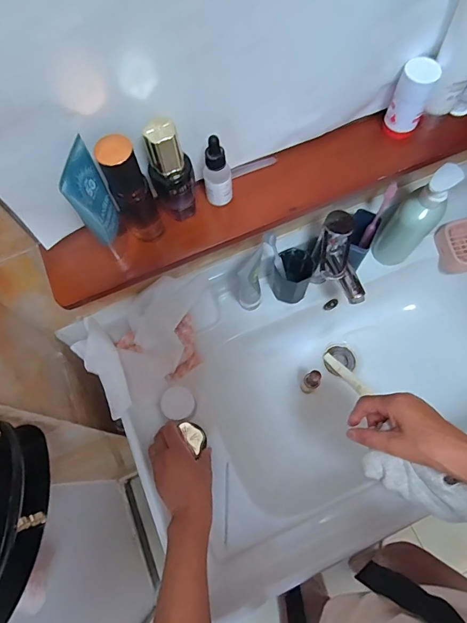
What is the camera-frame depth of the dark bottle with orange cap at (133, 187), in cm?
38.7
